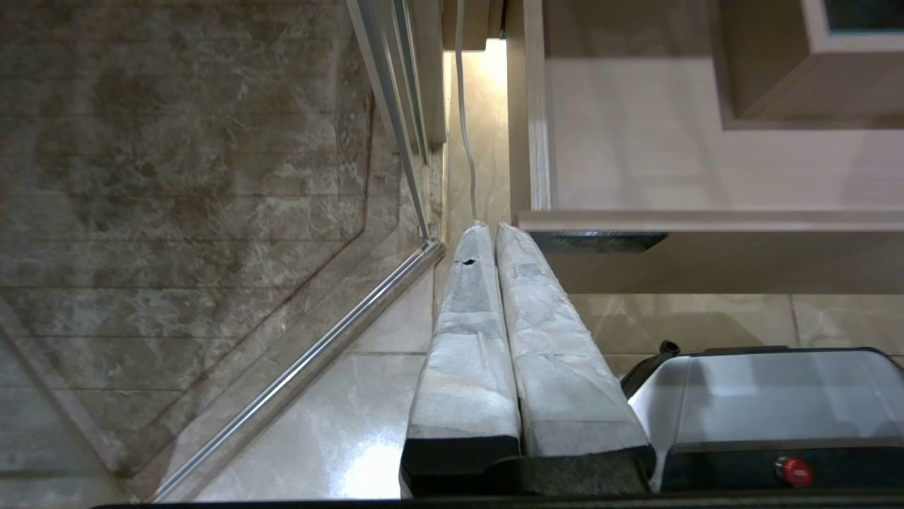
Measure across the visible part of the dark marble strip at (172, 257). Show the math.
Real size ≈ 6.7 cm
Opposite edges: (172, 241), (172, 287)
Size in pixels = 287 − 241 = 46 px
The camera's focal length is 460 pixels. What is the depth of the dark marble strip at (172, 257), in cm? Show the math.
Depth = focal length × real size / size in pixels = 460 × 6.7 / 46 = 67.0 cm
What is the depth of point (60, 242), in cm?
66.4
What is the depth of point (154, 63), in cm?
74.7
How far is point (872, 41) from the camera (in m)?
0.376
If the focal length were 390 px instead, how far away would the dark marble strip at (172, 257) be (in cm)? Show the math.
Depth = focal length × real size / size in pixels = 390 × 6.7 / 46 = 56.8 cm
